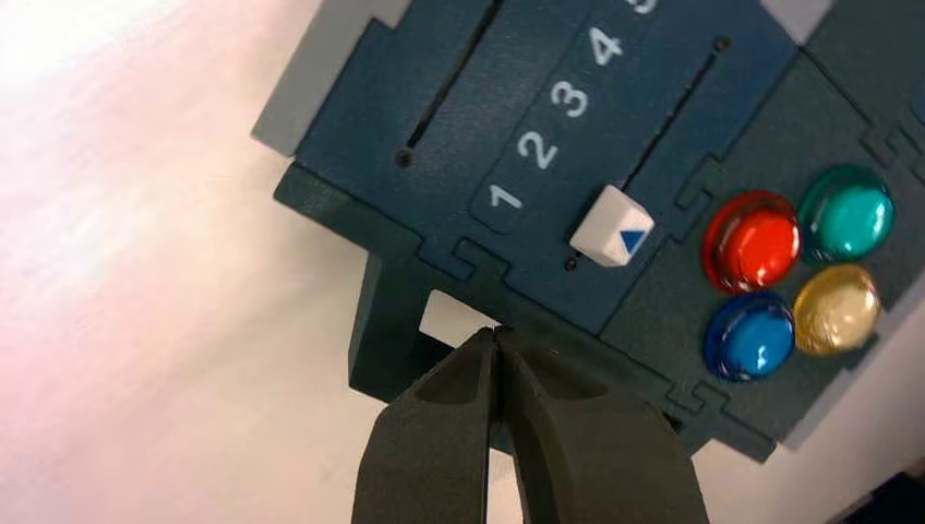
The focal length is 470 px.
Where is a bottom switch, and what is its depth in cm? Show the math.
Location: (614, 228)
Edges: (593, 260), (633, 201)
Apparent span = √((633 - 593)² + (260 - 201)²) = 71 px
True span ≈ 1.8 cm
Depth = focal length × true span / apparent span = 470 × 1.8 / 71 = 11.9 cm
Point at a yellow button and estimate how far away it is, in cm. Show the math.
Location: (837, 308)
Edges: (827, 270), (843, 350)
Apparent span = √((843 - 827)² + (350 - 270)²) = 82 px
True span ≈ 2.7 cm
Depth = focal length × true span / apparent span = 470 × 2.7 / 82 = 15.5 cm
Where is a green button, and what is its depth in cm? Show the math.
Location: (849, 207)
Edges: (847, 166), (847, 261)
Apparent span = 261 - 166 = 95 px
True span ≈ 2.9 cm
Depth = focal length × true span / apparent span = 470 × 2.9 / 95 = 14.3 cm
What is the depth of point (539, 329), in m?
0.14
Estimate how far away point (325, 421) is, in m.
0.23
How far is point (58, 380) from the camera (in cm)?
19.1
